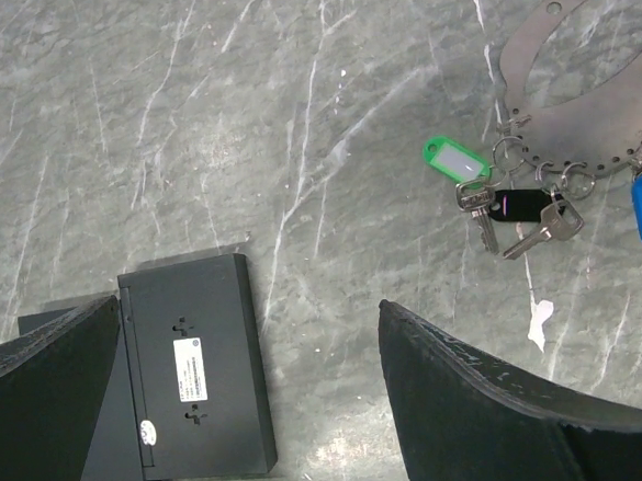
### How far away does point (x=337, y=164) sit from the point where this was shot? Answer in inches.
Approx. 14.2 in.

### Estimate how far from the lens point (x=375, y=182) is. Answer in inches.
Approx. 14.0 in.

### Distance from point (x=337, y=164) to point (x=125, y=184)? Answer in inches.
Approx. 7.1 in.

